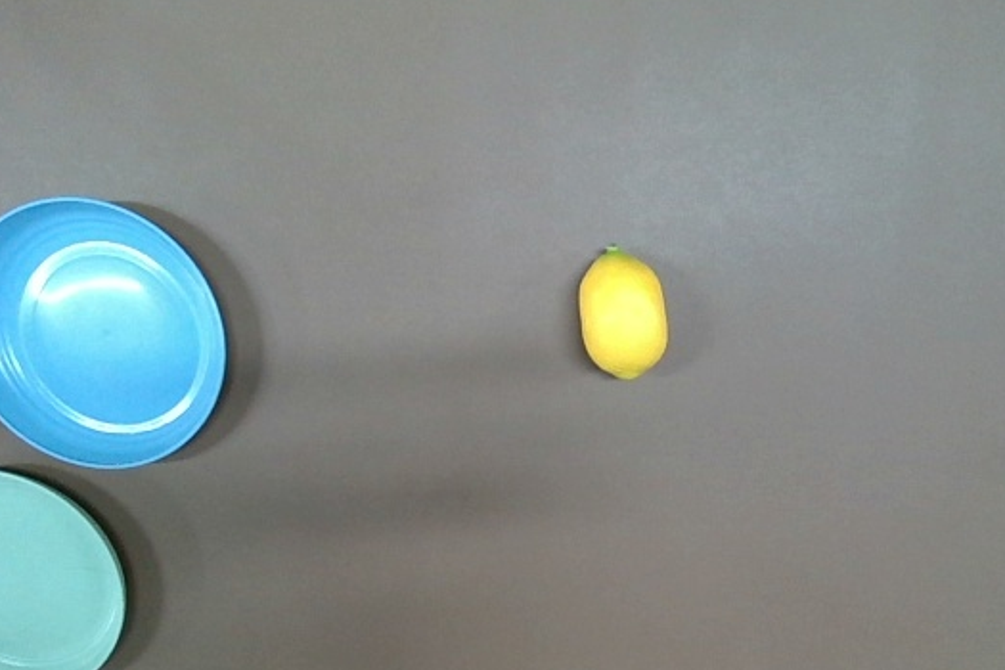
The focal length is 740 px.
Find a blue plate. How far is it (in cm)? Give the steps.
Position in the image: (90, 328)
Opposite edges: (90, 200), (90, 466)
Size in the image = 466 - 200 = 266 px
True size: about 19.8 cm
Distance from the camera = focal length * true size / size in the image = 740 * 19.8 / 266 = 55.1 cm
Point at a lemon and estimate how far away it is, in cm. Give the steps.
Position in the image: (621, 303)
Opposite edges: (616, 245), (630, 378)
Size in the image = sqrt((630 - 616)^2 + (378 - 245)^2) = 134 px
True size: about 9.5 cm
Distance from the camera = focal length * true size / size in the image = 740 * 9.5 / 134 = 52.5 cm
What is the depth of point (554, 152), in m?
0.530
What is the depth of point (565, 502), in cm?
59.1
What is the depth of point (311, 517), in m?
0.598
